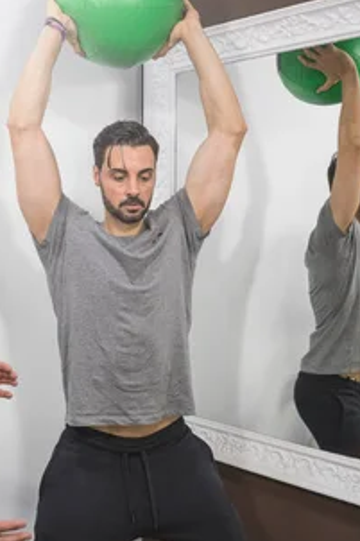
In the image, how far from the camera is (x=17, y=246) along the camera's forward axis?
7.69ft

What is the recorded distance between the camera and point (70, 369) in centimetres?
188

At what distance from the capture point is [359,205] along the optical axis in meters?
2.06

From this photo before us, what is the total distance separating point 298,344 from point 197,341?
0.41 m

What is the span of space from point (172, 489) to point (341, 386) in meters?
0.58

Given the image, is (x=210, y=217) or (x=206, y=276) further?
(x=206, y=276)

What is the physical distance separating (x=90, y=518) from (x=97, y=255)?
2.12ft

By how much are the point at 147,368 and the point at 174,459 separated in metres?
0.26

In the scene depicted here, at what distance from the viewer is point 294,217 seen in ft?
7.35

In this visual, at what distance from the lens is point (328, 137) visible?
7.00ft

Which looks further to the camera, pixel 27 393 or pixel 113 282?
pixel 27 393

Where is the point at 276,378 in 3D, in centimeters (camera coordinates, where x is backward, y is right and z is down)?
(-230, 29, 33)

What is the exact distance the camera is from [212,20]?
243cm

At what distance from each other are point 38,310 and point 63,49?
83 centimetres

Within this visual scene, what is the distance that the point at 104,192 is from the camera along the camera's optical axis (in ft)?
6.36

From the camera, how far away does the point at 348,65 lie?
208 cm

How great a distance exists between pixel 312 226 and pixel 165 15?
70cm

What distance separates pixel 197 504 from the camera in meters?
1.90

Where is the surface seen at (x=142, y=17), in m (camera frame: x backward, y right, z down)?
(-1.84, -0.09, -0.59)

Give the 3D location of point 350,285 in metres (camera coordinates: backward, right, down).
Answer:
(-2.11, 0.46, 0.04)

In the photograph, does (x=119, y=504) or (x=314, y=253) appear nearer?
(x=119, y=504)
